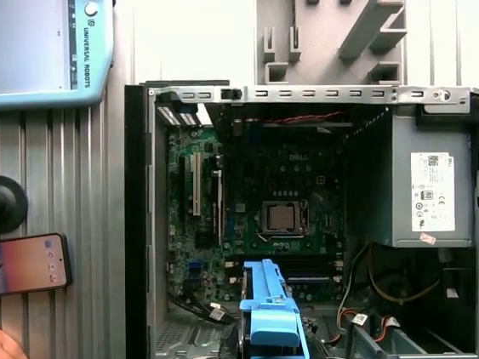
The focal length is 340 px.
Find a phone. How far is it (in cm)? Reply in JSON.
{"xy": [27, 264], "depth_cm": 47.2}
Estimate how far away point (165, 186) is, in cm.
46.2
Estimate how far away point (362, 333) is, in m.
0.384
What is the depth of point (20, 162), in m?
0.484
